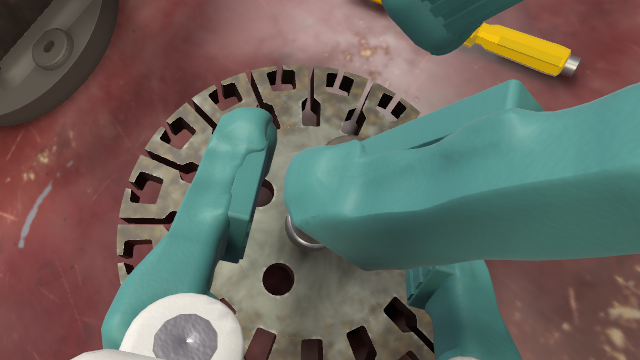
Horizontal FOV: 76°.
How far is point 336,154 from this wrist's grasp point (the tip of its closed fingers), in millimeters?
61

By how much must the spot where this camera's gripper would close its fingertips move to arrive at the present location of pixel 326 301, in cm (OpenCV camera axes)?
(-0.3, 5.5, 4.8)

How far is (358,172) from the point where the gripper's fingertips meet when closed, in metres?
0.065

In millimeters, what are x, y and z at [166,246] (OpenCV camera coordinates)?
(-29, 12, 76)

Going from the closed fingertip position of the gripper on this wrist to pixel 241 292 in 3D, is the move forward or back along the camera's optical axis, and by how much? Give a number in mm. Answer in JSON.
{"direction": "forward", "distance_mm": 44}

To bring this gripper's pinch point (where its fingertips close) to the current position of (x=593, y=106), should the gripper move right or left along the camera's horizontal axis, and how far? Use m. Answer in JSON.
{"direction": "right", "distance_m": 0.018}

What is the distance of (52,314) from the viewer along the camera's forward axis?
0.246 m

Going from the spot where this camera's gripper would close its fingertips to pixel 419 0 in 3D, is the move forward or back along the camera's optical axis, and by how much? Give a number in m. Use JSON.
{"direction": "back", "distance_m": 0.034}

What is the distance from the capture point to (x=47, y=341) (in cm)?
24.2

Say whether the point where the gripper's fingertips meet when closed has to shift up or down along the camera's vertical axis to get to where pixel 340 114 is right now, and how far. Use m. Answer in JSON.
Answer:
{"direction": "up", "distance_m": 0.028}

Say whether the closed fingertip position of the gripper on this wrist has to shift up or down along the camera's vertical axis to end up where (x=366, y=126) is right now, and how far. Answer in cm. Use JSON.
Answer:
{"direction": "up", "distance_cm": 2.2}

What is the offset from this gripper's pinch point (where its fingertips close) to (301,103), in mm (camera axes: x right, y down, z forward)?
(-15, -33, 75)

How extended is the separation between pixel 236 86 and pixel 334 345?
0.406 ft

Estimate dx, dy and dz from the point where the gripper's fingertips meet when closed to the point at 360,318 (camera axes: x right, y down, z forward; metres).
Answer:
(0.011, 0.062, 0.048)

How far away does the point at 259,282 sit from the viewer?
169mm

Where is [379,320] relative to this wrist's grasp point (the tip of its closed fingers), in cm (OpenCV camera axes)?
(1.9, 6.3, 4.9)

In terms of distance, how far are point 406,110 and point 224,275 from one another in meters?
0.116

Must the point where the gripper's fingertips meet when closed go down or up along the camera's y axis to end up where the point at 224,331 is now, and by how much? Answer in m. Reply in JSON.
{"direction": "down", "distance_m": 0.028}

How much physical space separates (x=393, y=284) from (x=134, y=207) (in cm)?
11.5

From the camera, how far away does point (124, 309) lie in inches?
2.56
